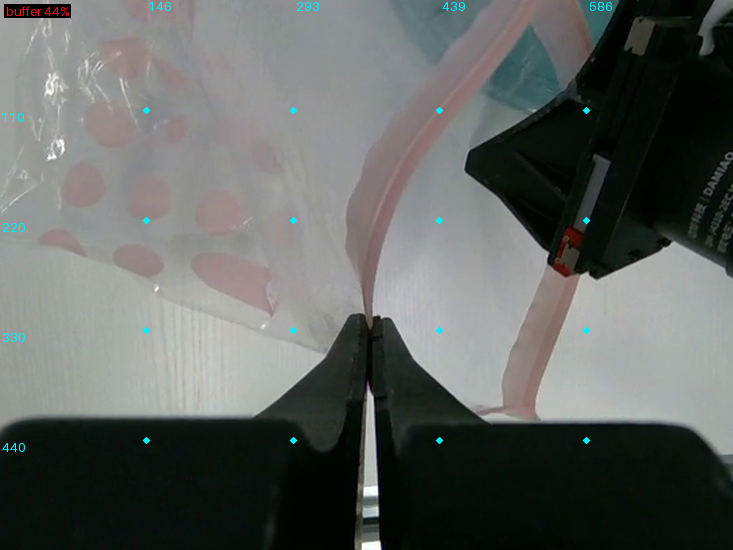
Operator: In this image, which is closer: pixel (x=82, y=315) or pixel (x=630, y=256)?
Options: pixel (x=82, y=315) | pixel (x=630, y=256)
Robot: pixel (x=630, y=256)
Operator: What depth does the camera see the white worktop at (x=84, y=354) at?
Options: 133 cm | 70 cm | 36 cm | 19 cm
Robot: 36 cm
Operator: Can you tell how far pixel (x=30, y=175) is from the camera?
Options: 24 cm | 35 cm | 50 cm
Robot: 35 cm
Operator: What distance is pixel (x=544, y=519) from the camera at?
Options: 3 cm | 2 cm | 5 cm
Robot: 3 cm
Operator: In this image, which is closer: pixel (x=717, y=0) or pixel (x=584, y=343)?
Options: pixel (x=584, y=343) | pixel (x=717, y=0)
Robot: pixel (x=717, y=0)
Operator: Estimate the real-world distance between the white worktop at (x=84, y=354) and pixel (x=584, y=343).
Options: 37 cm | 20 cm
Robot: 37 cm
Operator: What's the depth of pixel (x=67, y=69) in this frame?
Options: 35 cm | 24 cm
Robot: 35 cm
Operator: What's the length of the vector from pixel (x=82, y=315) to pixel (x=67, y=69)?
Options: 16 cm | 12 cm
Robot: 16 cm
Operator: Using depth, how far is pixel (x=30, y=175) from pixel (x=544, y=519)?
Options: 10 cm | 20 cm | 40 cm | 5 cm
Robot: 40 cm
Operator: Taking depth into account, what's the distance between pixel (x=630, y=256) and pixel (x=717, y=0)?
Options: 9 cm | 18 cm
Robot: 9 cm
